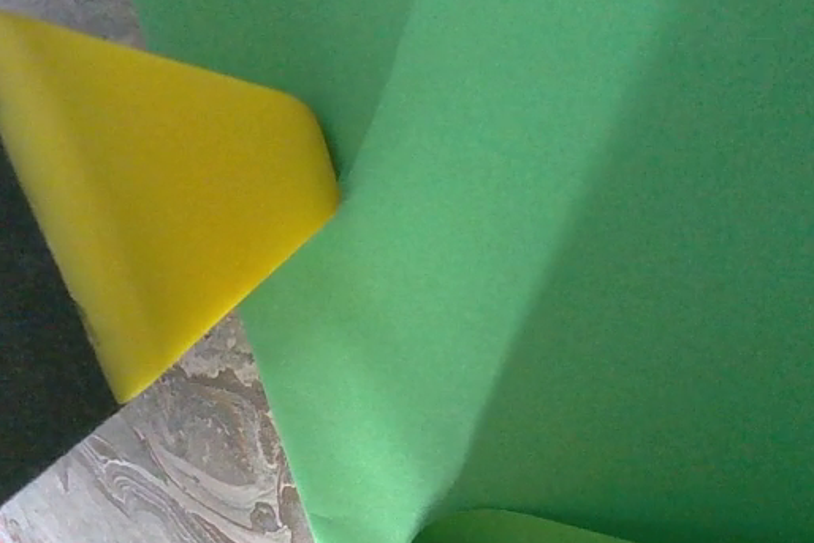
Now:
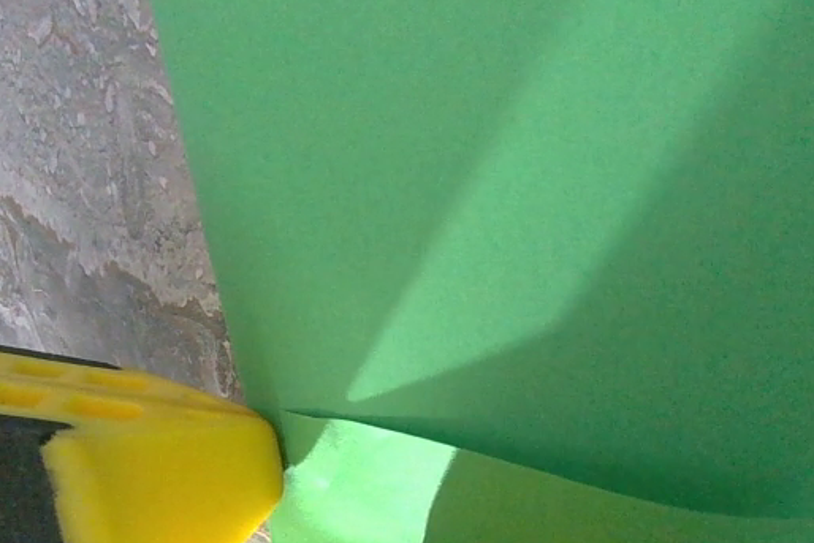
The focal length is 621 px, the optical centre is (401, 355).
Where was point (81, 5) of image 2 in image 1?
hidden
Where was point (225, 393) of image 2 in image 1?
[271, 465]
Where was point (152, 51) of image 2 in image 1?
hidden
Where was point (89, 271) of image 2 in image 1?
hidden
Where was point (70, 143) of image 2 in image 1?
hidden
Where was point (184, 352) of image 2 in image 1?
[220, 423]
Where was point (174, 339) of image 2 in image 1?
[207, 411]
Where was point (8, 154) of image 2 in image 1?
out of view
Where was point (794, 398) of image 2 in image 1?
out of view
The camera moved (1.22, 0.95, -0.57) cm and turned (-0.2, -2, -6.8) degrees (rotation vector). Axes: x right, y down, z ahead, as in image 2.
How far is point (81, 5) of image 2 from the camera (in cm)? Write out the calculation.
In image 1: hidden, so can't triangulate
Depth ≈ 12.4 cm
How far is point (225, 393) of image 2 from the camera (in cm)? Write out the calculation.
In image 1: (271, 465)
Lens distortion: small
Corrected for the turn = (271, 465) rotated by (0.2, 2, 6.8) degrees = (282, 447)
Disparity in x = 282 - 225 = 57 px
Pixels from centre = 282 - 401 = -119 px
Depth = (focal length · move right - pixels from centre · move ahead) / disparity = (621 · 1.22 - (-119) · (-0.57)) / 57 = (757.62 - 67.83) / 57 = 689.79 / 57 = 12.1 cm
